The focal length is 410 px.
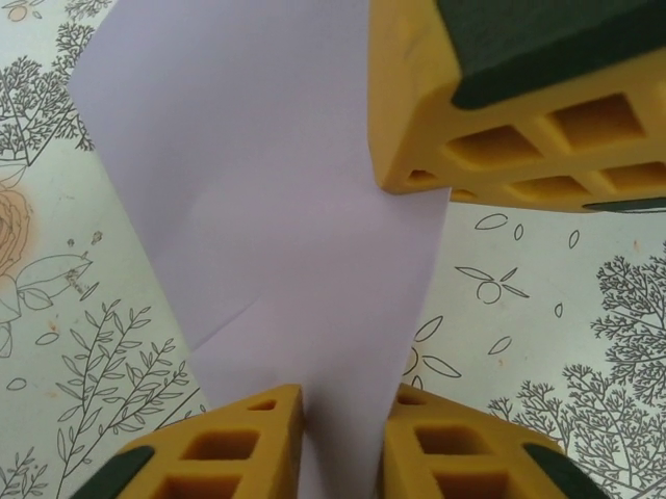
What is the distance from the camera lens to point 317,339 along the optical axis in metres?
0.103

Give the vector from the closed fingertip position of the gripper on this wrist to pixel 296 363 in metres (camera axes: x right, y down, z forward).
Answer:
(-0.010, -0.005, 0.012)

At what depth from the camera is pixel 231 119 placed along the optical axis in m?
0.129

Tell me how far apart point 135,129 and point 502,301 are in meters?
0.130

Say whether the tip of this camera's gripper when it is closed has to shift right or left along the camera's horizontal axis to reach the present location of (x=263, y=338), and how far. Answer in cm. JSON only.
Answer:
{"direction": "left", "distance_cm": 2.0}

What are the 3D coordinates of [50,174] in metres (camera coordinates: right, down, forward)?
(-0.097, -0.026, 0.141)

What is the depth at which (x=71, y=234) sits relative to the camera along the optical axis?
0.135 m

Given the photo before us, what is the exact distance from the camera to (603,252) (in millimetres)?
116

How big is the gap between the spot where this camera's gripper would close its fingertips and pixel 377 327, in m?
0.019

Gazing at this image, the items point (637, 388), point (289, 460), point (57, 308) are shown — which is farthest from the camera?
point (57, 308)

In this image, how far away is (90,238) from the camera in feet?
0.439

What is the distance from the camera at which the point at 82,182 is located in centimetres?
13.9

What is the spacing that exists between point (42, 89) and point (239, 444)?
152 mm

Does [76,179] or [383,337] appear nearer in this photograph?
[383,337]

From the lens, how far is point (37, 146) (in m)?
0.145

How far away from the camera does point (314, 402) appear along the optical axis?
0.326ft

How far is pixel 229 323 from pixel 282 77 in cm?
7.7

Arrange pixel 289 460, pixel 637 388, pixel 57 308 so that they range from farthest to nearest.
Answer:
pixel 57 308 → pixel 637 388 → pixel 289 460

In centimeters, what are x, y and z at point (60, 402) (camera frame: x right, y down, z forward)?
(-8.1, 4.6, 12.2)

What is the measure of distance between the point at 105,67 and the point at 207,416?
0.134m

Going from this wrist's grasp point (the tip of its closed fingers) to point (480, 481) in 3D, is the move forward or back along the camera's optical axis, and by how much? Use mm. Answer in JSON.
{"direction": "back", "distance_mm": 35}

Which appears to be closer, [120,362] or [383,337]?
[383,337]

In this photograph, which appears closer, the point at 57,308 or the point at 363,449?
the point at 363,449

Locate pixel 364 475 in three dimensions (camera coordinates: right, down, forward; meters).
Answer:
(0.008, 0.048, 0.086)

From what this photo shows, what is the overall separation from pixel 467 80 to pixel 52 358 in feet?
0.460

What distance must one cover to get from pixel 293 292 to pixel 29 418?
90 mm

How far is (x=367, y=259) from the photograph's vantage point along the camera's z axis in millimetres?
98
